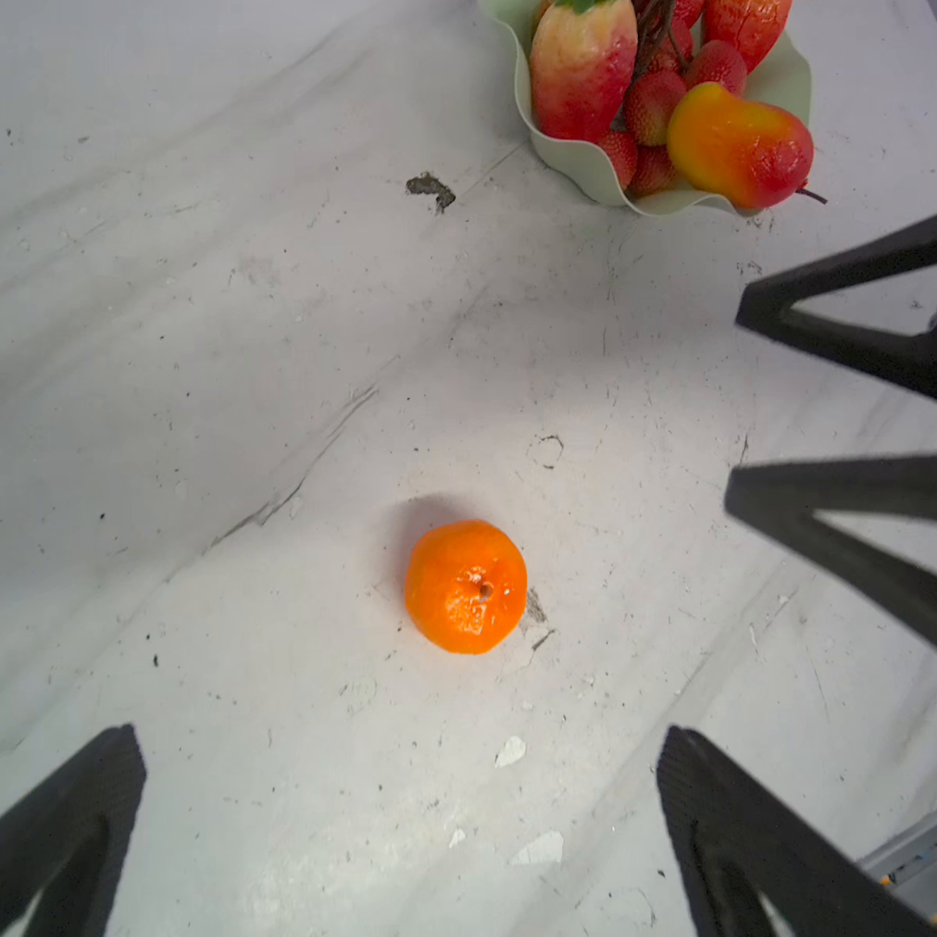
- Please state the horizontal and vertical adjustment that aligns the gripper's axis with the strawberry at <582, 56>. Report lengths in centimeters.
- Move the gripper 10 centimeters right and 14 centimeters up.
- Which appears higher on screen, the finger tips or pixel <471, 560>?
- In the image, pixel <471, 560> appears higher than the finger tips.
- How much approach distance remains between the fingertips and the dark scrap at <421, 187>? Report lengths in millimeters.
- I'd say 307 millimeters.
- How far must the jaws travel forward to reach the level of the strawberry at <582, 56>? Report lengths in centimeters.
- 27 centimeters forward.
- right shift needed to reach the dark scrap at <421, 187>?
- yep
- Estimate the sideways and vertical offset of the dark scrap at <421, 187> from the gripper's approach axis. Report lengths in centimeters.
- To center the dark scrap at <421, 187> on the tool axis, the gripper moves 1 centimeter right and 8 centimeters up.
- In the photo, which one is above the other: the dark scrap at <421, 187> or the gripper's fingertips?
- The dark scrap at <421, 187> appears above the gripper's fingertips in the photo.
